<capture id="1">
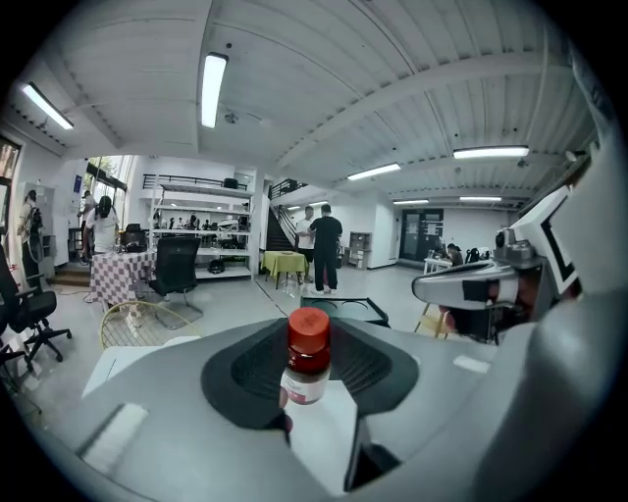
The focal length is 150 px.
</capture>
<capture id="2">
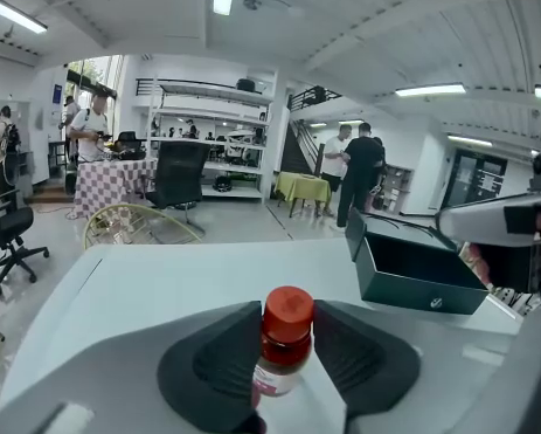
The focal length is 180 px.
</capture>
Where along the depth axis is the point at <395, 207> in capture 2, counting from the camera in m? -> 4.26
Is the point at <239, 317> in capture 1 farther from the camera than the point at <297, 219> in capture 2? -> No.
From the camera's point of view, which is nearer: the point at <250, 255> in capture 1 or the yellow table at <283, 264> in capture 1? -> yellow table at <283, 264> in capture 1
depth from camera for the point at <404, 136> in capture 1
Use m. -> 1.97
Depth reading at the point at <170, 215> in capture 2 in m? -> 2.29
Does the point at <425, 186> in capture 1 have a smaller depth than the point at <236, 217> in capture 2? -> No.
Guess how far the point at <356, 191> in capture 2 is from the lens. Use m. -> 2.32
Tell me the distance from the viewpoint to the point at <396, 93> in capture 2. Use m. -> 2.24
